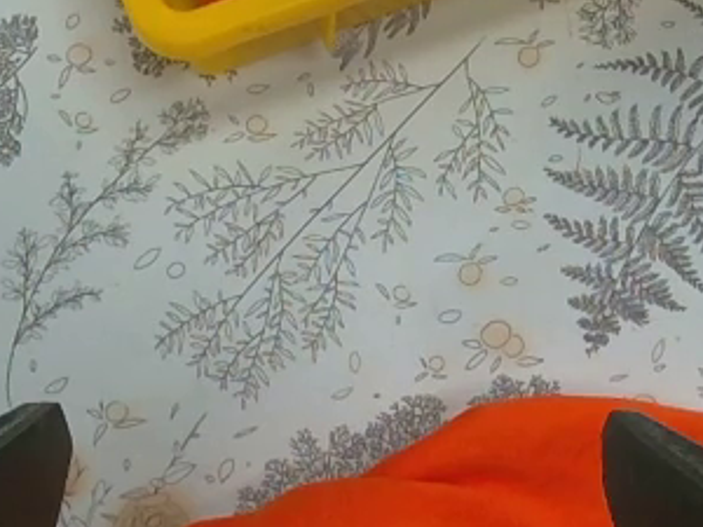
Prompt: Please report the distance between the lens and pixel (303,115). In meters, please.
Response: 0.349

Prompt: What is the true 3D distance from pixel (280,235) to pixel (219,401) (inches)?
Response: 2.5

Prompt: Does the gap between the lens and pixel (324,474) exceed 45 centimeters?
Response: no

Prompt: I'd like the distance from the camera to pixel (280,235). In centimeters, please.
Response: 33.9

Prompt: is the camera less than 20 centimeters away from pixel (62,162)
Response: no

